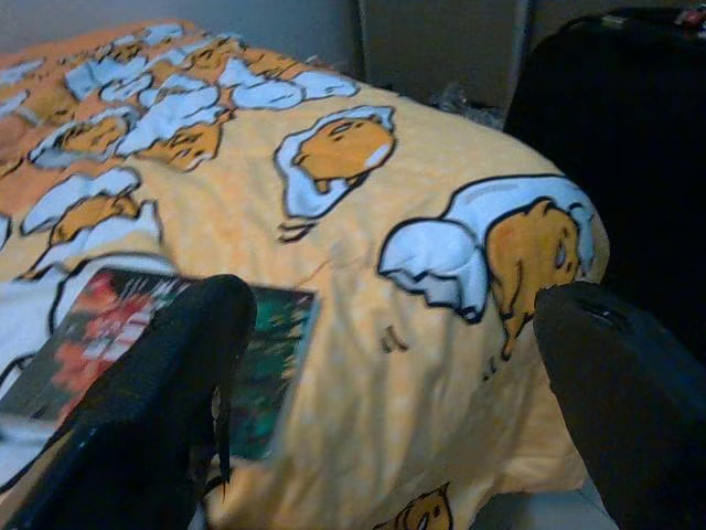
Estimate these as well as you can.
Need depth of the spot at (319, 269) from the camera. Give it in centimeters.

Depth: 40.4 cm.

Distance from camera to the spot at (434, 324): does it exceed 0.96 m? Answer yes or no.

No

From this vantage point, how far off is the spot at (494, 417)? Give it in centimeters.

Roughly 49.9 cm from the viewpoint.

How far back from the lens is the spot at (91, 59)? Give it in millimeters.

Estimated at 998 mm.

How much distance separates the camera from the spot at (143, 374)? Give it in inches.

Depth: 2.5 in.

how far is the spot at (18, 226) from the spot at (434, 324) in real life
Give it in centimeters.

Just about 47.8 cm.

